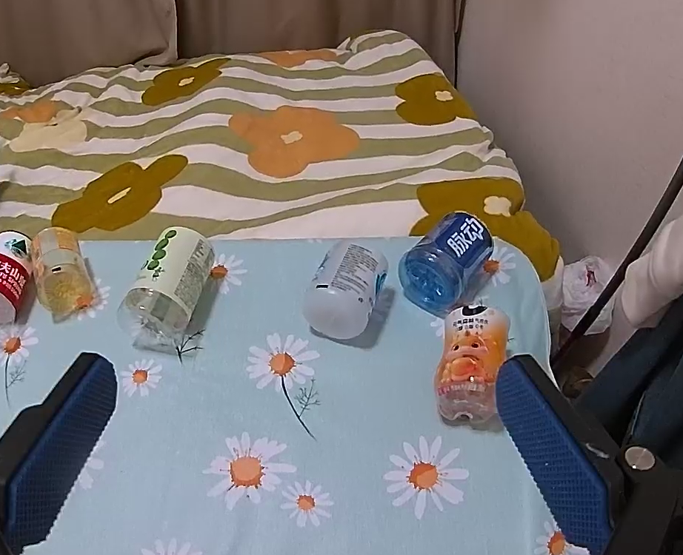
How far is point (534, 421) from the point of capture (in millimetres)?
97

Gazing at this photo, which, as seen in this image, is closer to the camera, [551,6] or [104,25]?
[551,6]

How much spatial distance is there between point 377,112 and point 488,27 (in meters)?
0.508

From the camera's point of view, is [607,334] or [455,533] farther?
[607,334]

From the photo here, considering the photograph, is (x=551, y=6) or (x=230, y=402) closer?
(x=230, y=402)

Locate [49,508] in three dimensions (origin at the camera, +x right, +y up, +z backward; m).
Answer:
(-0.057, -0.049, -0.070)

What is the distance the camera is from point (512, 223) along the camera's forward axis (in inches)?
24.67

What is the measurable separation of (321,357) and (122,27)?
144.3 cm

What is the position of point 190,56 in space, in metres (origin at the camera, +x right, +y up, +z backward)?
(-0.520, 0.766, -1.390)

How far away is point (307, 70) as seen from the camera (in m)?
1.263

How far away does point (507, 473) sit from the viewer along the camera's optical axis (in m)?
0.324

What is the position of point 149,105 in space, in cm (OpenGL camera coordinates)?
(-54.4, 48.4, -114.4)

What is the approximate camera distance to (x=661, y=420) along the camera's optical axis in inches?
10.77

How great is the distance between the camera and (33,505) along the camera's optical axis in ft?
0.210

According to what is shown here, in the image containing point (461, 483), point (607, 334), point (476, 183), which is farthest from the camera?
point (607, 334)

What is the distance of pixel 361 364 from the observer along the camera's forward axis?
0.397m

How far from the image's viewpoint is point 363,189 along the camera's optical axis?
0.802 meters

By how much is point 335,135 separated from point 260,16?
74.5cm

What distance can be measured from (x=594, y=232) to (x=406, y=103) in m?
0.561

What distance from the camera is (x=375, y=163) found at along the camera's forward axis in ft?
2.981

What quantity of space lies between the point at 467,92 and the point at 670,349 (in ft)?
4.401

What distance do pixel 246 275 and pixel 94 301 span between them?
168 mm

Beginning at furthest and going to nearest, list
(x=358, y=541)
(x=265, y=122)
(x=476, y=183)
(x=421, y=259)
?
(x=265, y=122)
(x=476, y=183)
(x=421, y=259)
(x=358, y=541)
